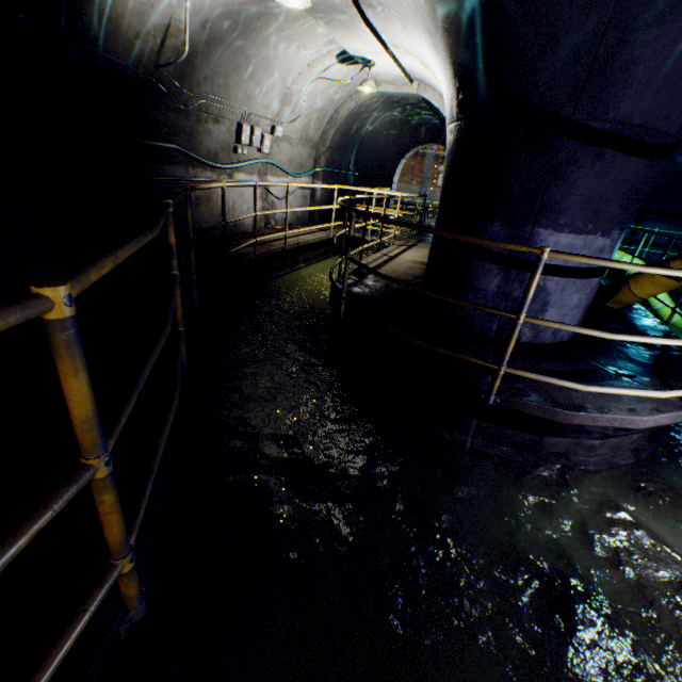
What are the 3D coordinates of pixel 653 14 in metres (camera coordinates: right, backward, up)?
(2.29, -2.50, 2.39)

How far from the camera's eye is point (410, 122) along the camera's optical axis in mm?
13938

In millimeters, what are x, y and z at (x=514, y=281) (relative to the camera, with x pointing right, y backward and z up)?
(1947, -3834, 665)

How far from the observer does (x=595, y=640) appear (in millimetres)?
2014

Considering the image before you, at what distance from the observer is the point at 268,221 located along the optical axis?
9094 mm

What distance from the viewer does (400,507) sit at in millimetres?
2795

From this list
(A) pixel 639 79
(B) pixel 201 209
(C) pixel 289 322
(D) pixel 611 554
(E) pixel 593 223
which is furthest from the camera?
(B) pixel 201 209

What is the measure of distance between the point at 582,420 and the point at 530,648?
5.55ft

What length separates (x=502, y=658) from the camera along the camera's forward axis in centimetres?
206

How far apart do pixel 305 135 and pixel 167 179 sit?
5.09 metres

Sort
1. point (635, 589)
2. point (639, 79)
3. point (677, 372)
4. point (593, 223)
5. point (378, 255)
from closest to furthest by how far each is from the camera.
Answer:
point (635, 589)
point (639, 79)
point (593, 223)
point (677, 372)
point (378, 255)

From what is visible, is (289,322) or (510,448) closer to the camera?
(510,448)

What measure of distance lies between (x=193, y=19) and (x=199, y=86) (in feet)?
3.67

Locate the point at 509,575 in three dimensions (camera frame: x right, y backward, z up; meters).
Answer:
(1.18, -2.39, -1.65)

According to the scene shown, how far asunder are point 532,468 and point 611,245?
8.59 feet

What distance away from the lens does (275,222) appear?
9.43 meters

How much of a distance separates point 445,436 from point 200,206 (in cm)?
625

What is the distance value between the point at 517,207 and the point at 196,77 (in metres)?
5.49

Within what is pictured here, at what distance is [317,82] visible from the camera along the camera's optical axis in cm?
795

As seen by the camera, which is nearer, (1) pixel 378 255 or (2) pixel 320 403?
(2) pixel 320 403

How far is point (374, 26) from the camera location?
5.79m

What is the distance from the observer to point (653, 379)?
11.7 feet

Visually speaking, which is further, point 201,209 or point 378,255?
point 378,255
